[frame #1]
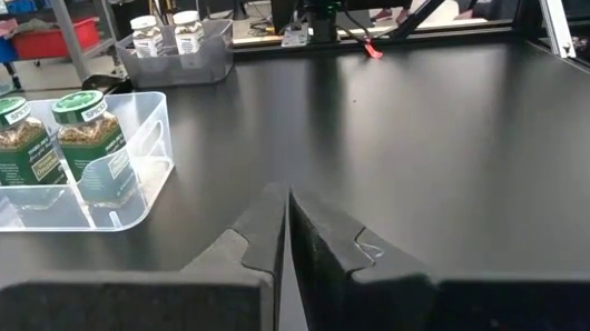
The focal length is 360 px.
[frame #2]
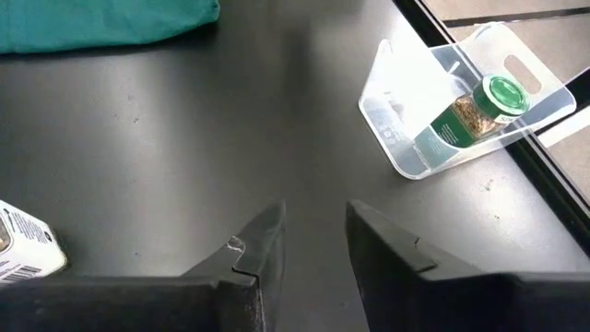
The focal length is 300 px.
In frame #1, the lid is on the left.
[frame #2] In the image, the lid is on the right.
